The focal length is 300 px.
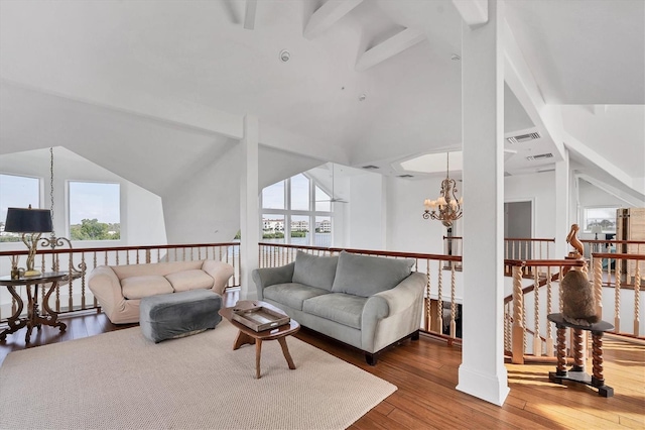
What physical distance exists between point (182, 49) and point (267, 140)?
6.04 feet

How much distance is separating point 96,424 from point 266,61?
4207 mm

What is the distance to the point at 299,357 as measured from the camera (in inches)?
108

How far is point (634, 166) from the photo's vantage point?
5.60 meters

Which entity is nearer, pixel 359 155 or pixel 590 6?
pixel 590 6

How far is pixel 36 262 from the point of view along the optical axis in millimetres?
6363

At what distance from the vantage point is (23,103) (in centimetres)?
349

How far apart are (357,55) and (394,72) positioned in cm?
70

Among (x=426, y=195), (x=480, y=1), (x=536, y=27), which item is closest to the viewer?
(x=480, y=1)

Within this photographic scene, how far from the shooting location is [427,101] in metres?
5.09

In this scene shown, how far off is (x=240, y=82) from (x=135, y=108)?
142 centimetres

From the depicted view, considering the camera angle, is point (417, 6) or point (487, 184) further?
point (417, 6)

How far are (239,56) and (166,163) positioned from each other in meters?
2.33

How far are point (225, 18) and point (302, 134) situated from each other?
2.47 meters

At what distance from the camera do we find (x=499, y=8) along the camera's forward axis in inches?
83.7

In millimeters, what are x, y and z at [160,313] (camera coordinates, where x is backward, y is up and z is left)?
(-3014, -999, 1645)

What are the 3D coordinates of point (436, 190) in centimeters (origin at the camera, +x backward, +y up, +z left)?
(-806, 67, -311)

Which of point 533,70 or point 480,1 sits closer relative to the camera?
point 480,1

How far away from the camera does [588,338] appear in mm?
3021

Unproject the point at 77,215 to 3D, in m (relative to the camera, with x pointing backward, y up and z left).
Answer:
(-7.21, -0.01, 5.97)

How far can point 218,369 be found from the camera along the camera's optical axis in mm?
2516

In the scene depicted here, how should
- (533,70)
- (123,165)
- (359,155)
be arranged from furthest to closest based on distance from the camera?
(359,155) > (123,165) > (533,70)

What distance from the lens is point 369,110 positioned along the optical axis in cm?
567
